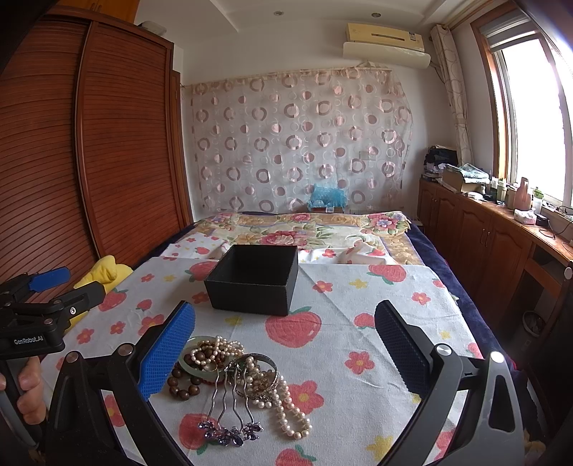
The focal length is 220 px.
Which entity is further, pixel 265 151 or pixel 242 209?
pixel 242 209

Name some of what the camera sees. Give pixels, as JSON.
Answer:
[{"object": "pearl necklace", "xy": [287, 412]}, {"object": "silver bangle", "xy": [267, 362]}]

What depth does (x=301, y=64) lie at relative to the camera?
1665 mm

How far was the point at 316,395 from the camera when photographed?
0.641 ft

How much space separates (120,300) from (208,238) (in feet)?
2.95

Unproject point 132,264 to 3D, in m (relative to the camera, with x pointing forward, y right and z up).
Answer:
(0.946, -0.798, -0.117)

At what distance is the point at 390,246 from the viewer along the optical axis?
109.7cm

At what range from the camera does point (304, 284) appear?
1.287 ft

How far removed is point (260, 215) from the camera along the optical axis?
160.4cm

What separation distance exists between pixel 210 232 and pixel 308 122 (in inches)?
55.40

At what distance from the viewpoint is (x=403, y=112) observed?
65.67 inches

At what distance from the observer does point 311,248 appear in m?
1.14

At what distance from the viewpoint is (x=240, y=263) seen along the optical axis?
42.5 centimetres

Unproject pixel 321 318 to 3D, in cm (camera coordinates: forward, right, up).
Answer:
(30.8, 5.3, -11.3)

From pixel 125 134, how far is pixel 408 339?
1.28m

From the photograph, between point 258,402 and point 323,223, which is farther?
point 323,223

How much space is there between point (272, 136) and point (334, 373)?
2.14 metres

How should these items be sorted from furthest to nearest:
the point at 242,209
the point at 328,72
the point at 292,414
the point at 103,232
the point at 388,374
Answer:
the point at 242,209 > the point at 328,72 > the point at 103,232 > the point at 388,374 > the point at 292,414
